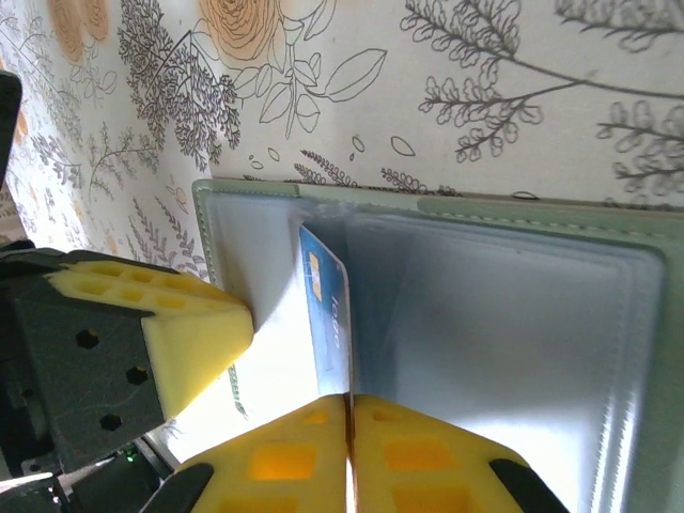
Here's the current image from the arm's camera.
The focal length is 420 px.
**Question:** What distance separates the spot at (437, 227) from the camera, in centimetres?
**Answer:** 9.2cm

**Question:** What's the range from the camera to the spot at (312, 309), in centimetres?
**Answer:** 12.2cm

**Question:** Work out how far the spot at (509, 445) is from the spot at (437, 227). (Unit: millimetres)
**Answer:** 53mm

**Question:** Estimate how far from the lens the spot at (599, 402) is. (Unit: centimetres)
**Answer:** 7.7cm

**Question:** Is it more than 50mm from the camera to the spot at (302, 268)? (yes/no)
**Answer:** yes

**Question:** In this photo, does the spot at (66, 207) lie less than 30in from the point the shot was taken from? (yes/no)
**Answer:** yes

